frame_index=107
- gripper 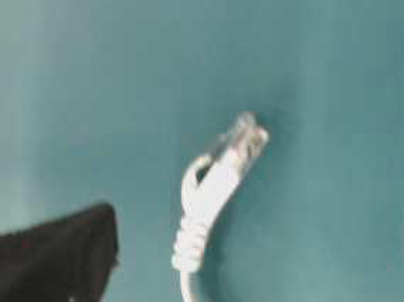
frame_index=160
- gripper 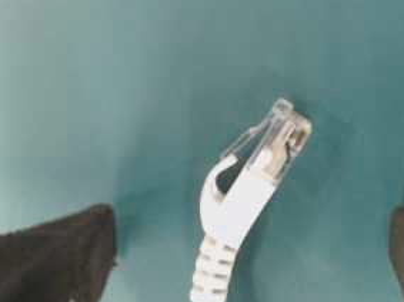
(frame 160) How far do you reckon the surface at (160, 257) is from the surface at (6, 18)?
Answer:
The surface at (6, 18) lies at a distance from the surface at (160, 257) of about 2.1 in.
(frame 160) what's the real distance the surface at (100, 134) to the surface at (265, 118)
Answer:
In the real scene, the surface at (100, 134) and the surface at (265, 118) are separated by 1.2 in, point to point.
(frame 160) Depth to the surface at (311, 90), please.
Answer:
From the lens, the surface at (311, 90) is about 6.6 in away.
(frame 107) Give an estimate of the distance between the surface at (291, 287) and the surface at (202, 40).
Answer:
The surface at (291, 287) and the surface at (202, 40) sit about 2.5 in from each other.
